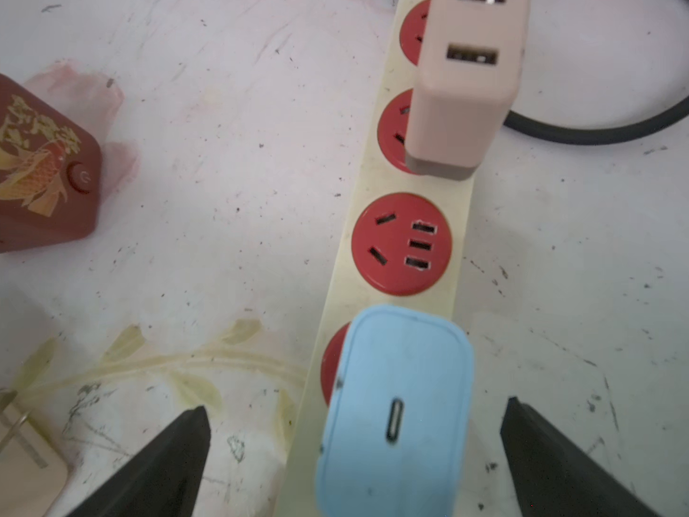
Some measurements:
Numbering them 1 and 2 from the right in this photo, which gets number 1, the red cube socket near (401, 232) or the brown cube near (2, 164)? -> The red cube socket.
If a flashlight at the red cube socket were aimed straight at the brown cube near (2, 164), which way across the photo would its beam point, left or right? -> Left.
